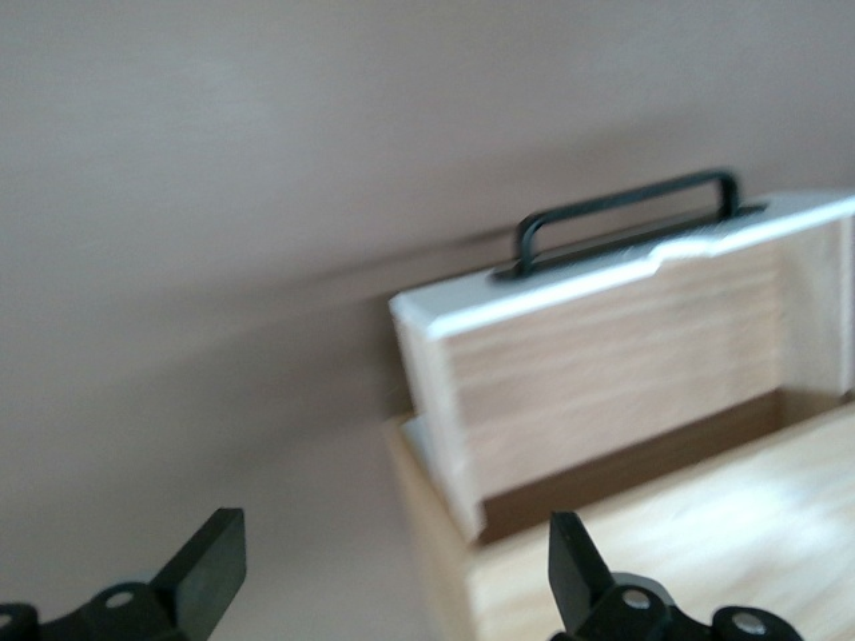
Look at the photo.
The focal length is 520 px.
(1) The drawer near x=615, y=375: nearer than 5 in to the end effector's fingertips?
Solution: No.
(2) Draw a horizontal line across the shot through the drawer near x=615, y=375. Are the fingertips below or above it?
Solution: Below.
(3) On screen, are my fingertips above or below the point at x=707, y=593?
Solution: Above.
